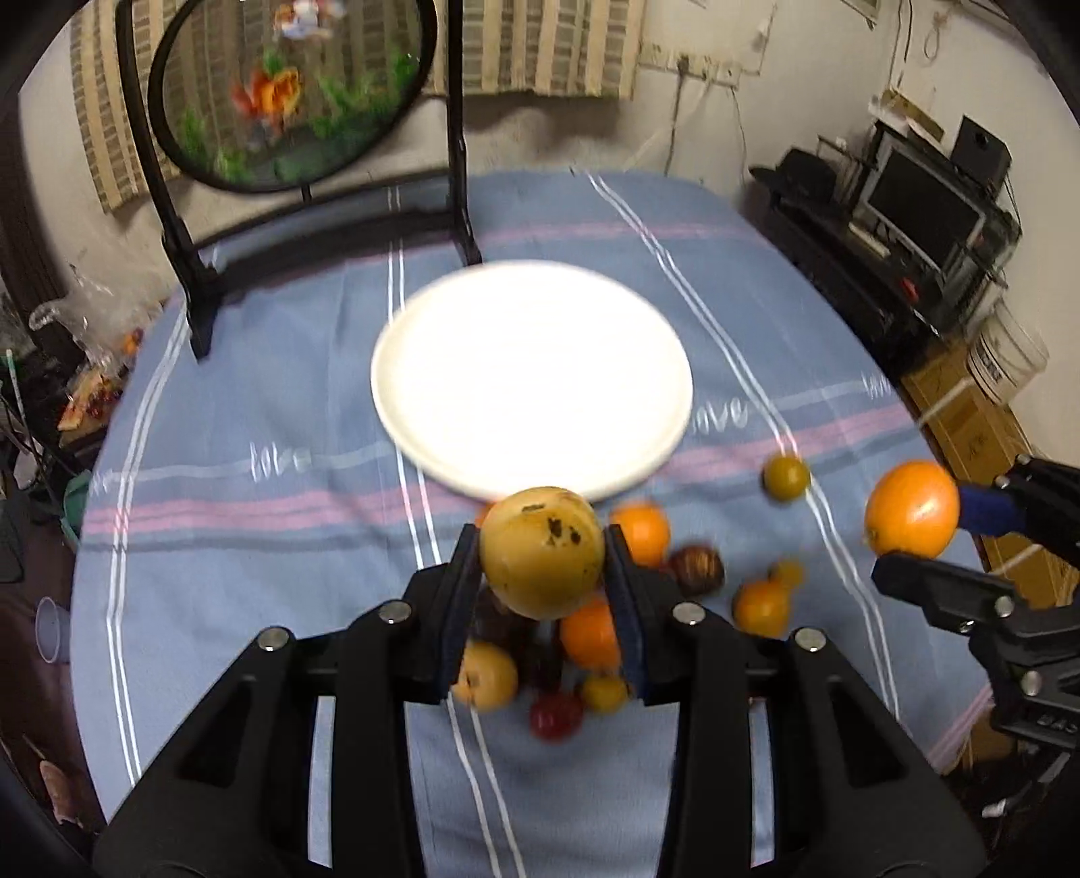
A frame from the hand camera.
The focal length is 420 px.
### What depth does the camera see the blue striped cloth at?
24.5 cm

### Which one is less deep in the scene, the white plate or the yellow-brown spotted fruit?
The yellow-brown spotted fruit

### Looking at the picture, what's the actual width of the yellow-brown spotted fruit?
3.4 cm

